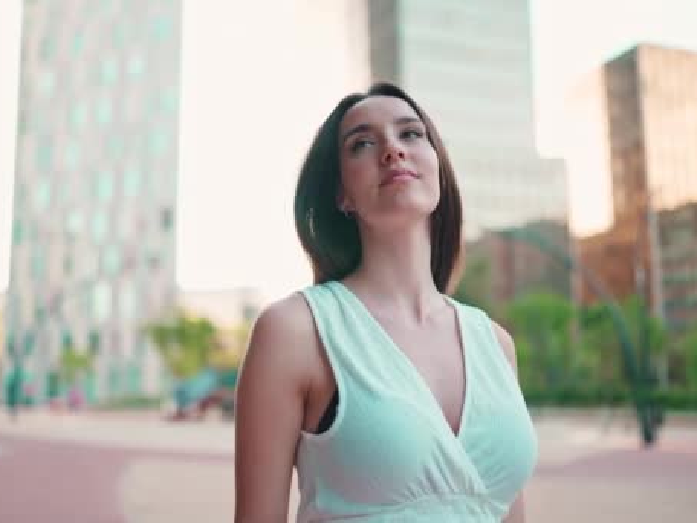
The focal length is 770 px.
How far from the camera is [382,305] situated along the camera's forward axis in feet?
5.54

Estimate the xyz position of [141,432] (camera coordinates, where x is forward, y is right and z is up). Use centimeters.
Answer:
(2802, -758, -623)

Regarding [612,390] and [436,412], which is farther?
[612,390]

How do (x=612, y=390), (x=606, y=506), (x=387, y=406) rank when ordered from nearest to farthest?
(x=387, y=406) < (x=606, y=506) < (x=612, y=390)

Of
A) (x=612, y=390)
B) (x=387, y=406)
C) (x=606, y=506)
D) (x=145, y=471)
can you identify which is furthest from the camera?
(x=612, y=390)

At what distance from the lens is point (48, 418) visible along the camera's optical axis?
42.7 m

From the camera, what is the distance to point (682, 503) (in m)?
9.47

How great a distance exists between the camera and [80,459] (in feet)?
52.6

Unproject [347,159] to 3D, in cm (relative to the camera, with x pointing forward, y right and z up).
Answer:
(174, 0, 23)

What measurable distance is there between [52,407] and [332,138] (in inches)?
2382

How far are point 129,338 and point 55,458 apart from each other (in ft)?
209

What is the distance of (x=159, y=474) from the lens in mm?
12921

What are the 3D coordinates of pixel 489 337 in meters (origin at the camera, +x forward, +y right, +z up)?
(1.78, 0.32, -0.17)

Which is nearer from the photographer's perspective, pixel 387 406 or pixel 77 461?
pixel 387 406

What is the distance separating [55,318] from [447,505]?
81893 millimetres

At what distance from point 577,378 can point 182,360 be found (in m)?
30.1

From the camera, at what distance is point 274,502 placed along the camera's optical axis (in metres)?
1.40

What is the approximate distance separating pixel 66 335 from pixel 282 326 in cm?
8160

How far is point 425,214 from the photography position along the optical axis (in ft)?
5.75

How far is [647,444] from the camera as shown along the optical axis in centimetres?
1985

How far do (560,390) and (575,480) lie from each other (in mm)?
36993

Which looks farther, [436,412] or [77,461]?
[77,461]

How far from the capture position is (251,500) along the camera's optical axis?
4.56ft
